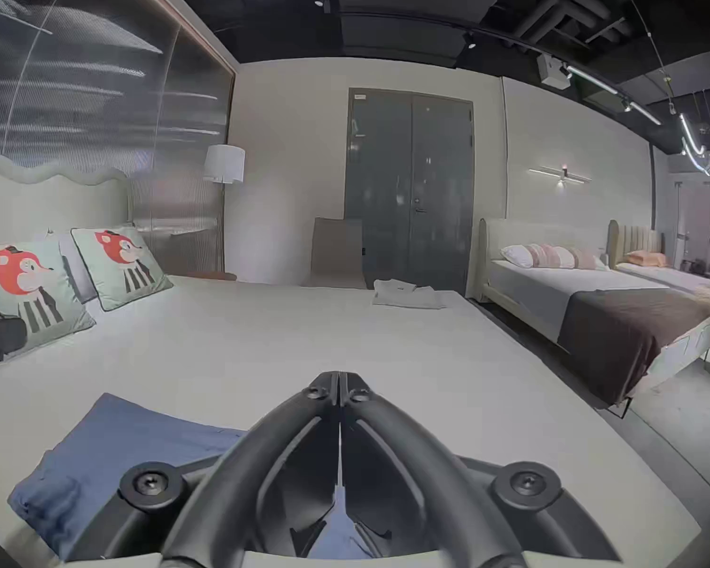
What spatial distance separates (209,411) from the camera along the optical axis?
1.401ft

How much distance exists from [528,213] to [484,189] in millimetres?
661

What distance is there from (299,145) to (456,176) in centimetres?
175.5

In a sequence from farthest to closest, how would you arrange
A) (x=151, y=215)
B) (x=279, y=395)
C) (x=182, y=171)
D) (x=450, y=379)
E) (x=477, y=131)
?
(x=477, y=131) → (x=182, y=171) → (x=151, y=215) → (x=450, y=379) → (x=279, y=395)

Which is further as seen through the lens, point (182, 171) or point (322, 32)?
point (322, 32)

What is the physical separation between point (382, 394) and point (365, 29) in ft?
9.81

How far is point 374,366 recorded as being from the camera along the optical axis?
64.9 cm

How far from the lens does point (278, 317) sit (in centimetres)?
92.3

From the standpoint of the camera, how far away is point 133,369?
483mm

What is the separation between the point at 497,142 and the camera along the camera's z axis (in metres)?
2.58

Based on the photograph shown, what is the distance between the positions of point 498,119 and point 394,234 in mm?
1946

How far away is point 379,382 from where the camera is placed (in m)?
0.58

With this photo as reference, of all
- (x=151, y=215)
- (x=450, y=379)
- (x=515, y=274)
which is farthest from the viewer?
(x=515, y=274)

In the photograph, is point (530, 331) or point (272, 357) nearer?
point (272, 357)

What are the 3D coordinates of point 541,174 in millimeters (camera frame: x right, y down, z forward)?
(2340, -1295, 2625)

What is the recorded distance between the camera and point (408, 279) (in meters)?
2.98

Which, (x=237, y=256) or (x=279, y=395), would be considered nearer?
(x=279, y=395)

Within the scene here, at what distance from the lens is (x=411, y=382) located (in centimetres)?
58.3

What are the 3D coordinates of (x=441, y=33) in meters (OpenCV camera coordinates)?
(0.881, -2.401, 1.747)

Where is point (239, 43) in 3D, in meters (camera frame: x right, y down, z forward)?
(-1.436, -2.960, 2.215)

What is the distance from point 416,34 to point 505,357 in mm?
2902

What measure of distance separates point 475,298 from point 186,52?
3904 mm

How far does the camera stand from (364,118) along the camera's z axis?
2.52m
